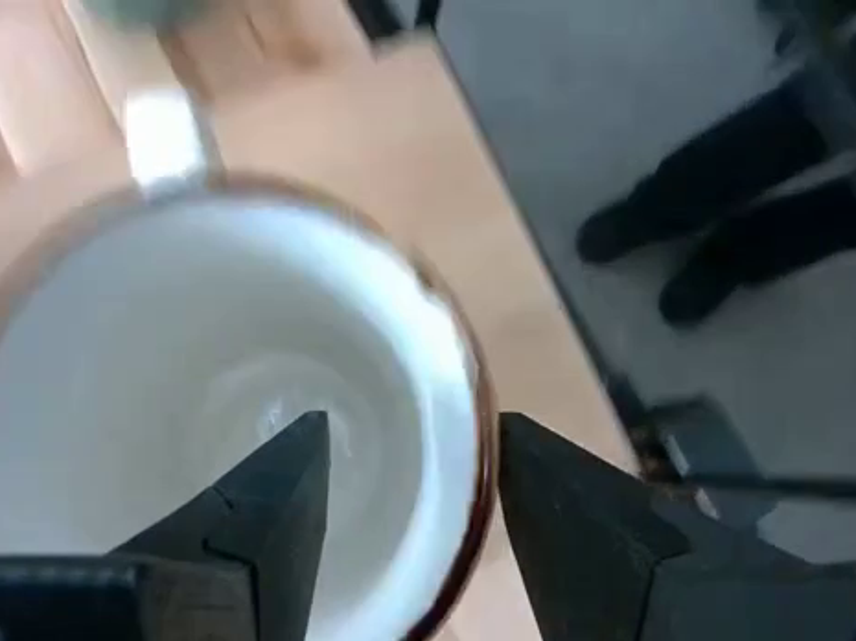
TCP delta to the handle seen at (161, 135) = left: 5 centimetres, up: 5 centimetres and forward: 3 centimetres
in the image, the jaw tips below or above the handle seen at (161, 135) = below
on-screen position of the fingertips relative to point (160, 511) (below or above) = above
